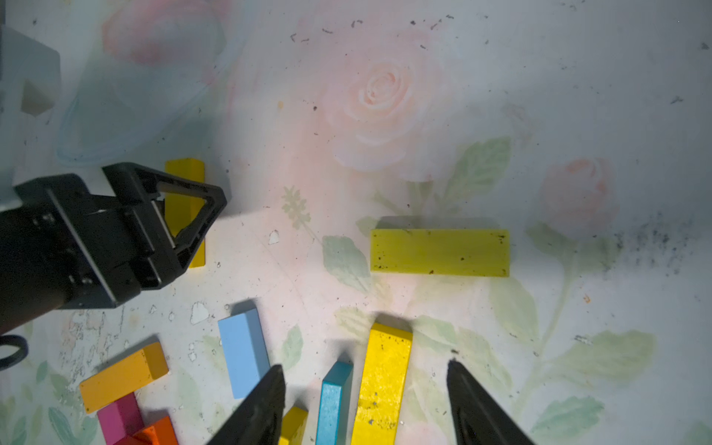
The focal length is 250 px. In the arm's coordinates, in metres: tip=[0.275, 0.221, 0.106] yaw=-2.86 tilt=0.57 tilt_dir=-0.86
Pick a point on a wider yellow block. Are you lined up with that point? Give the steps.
Wider yellow block: at (383, 378)
Where the gripper would land: (392, 307)
Gap right in the picture ≈ -0.005 m
Gap up in the picture ≈ -0.042 m
Picture right, in the arm's axes = (cos(yaw), sin(yaw)) = (cos(-2.86), sin(-2.86)) = (-0.961, -0.278)
Picture up, in the arm's axes = (-sin(yaw), cos(yaw)) = (0.278, -0.961)
Move = gap right × picture right + gap up × picture up = -0.005 × (-0.961, -0.278) + (-0.042) × (0.278, -0.961) = (-0.007, 0.042) m
Goal = tip + move = (0.275, 0.221) + (-0.007, 0.042) = (0.268, 0.263) m
Distance to move = √((-0.007)² + 0.042²) = 0.043 m
Lined up (within 0.02 m)? 0.043 ≥ 0.02, so no
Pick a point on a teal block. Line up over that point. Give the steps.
Teal block: at (333, 401)
Where the gripper would land: (392, 307)
Gap right in the picture ≈ -0.037 m
Gap up in the picture ≈ -0.055 m
Picture right, in the arm's axes = (cos(yaw), sin(yaw)) = (cos(-2.86), sin(-2.86)) = (-0.961, -0.278)
Picture up, in the arm's axes = (-sin(yaw), cos(yaw)) = (0.278, -0.961)
Move = gap right × picture right + gap up × picture up = -0.037 × (-0.961, -0.278) + (-0.055) × (0.278, -0.961) = (0.020, 0.063) m
Goal = tip + move = (0.275, 0.221) + (0.020, 0.063) = (0.295, 0.284) m
Distance to move = √(0.020² + 0.063²) = 0.066 m
Lined up before moving (within 0.02 m)? 0.066 ≥ 0.02, so no
